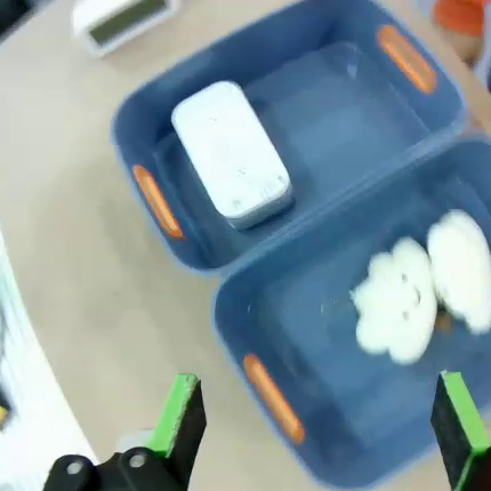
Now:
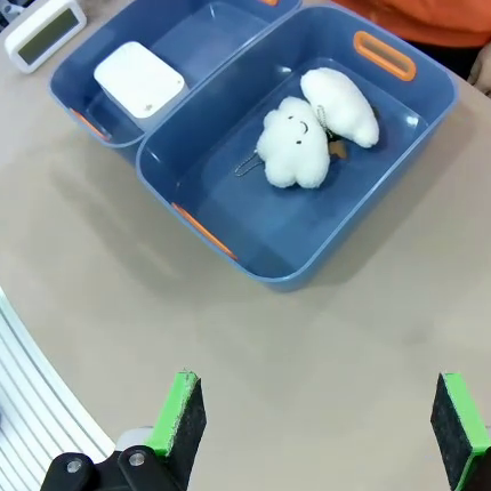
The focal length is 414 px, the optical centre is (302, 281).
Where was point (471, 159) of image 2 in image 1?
out of view
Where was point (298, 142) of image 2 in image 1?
[404, 314]
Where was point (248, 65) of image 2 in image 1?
[374, 192]
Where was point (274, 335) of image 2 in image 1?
[316, 488]
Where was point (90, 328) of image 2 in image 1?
[126, 417]
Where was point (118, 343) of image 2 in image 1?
hidden
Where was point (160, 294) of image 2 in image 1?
[208, 412]
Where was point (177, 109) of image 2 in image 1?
[274, 246]
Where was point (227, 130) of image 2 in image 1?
[324, 247]
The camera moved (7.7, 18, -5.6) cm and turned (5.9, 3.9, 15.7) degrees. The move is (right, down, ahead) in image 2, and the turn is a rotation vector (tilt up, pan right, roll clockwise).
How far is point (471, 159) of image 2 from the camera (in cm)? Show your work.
Match in image 1: out of view, so can't triangulate
Depth ≈ 43.7 cm
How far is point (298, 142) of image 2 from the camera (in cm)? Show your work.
Match in image 1: (404, 314)
Lens distortion: too large to triangulate
Depth ≈ 38.9 cm
